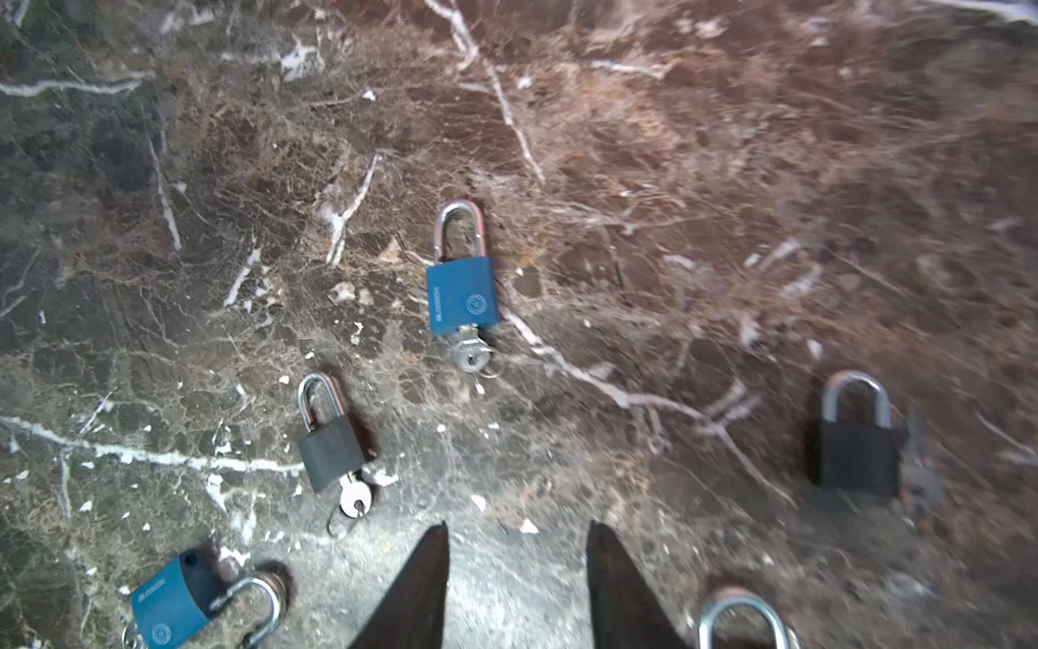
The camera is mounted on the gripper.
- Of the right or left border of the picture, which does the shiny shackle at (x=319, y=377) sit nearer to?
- Left.
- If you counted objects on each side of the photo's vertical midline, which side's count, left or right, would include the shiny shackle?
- Left.
